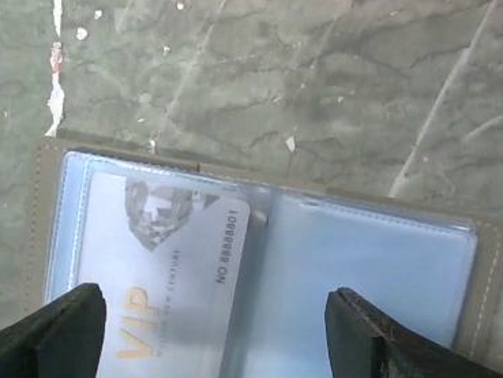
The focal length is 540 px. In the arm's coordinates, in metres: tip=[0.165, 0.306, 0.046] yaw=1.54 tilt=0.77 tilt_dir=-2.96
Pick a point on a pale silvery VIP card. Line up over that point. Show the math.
Pale silvery VIP card: pixel (162, 246)
Spot straight below the gripper: (244, 273)
Error right in the picture ≈ -0.027 m
Error up in the picture ≈ 0.009 m
Picture right, in the arm's axes = (cos(yaw), sin(yaw)) = (cos(1.54), sin(1.54)) = (0.031, 1.000)
Picture up, in the arm's axes = (-sin(yaw), cos(yaw)) = (-1.000, 0.031)
Move = error right × picture right + error up × picture up = -0.027 × (0.031, 1.000) + 0.009 × (-1.000, 0.031) = (-0.010, -0.027) m
New position = tip + move = (0.165, 0.306) + (-0.010, -0.027) = (0.155, 0.279) m
Length of the move = √((-0.010)² + (-0.027)²) = 0.029 m
Lined up before the move (within 0.02 m)? 0.029 ≥ 0.02, so no
